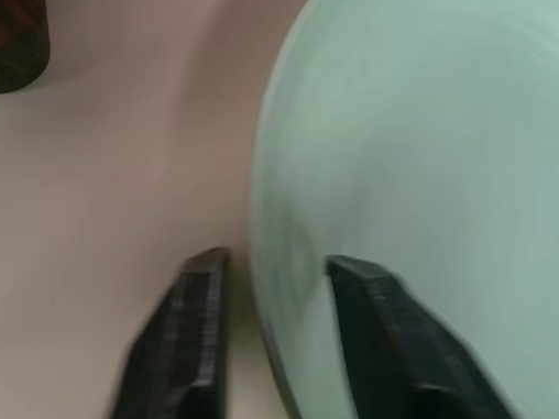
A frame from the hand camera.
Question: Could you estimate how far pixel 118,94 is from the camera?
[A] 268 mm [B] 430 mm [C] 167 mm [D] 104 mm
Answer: [D]

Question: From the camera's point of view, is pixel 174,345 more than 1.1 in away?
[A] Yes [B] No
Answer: [A]

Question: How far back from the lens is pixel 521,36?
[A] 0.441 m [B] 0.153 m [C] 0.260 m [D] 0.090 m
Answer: [B]

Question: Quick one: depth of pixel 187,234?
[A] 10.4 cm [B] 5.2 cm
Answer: [A]

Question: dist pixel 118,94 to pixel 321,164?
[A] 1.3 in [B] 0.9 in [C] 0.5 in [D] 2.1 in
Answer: [D]

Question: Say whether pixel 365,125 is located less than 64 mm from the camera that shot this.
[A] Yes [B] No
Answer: [B]

